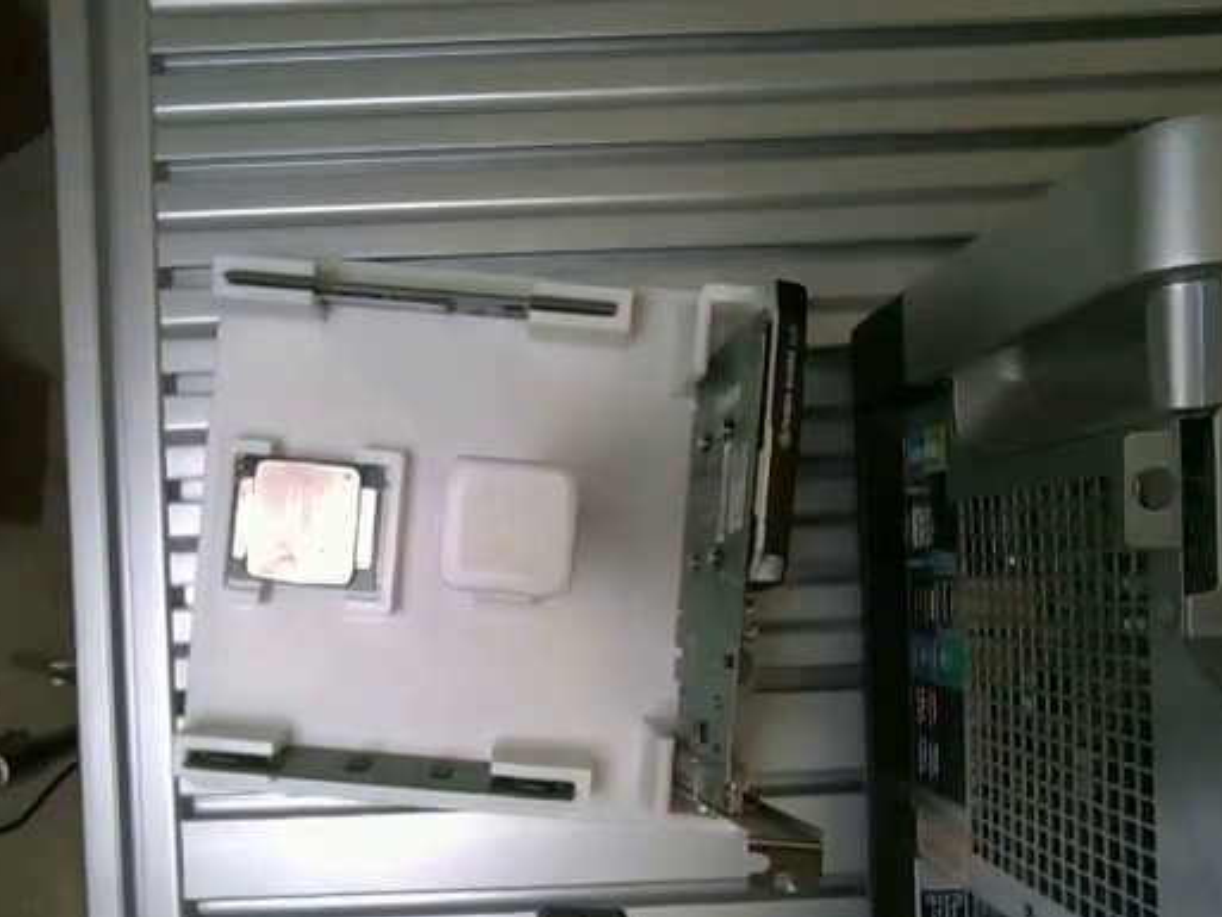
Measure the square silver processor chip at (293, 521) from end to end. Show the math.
Actual size ≈ 4.4 cm
Opposite edges: (237, 517), (358, 527)
Size in pixels = √((358 - 237)² + (527 - 517)²) = 121 px
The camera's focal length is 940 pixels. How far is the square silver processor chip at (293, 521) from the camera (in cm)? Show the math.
Distance from the camera = focal length × actual size / size in pixels = 940 × 4.4 / 121 = 34.2 cm
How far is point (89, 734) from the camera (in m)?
0.353
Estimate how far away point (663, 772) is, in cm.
31.0
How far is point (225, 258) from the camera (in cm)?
32.0
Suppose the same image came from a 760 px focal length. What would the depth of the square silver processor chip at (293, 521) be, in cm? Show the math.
Distance from the camera = focal length × actual size / size in pixels = 760 × 4.4 / 121 = 27.6 cm
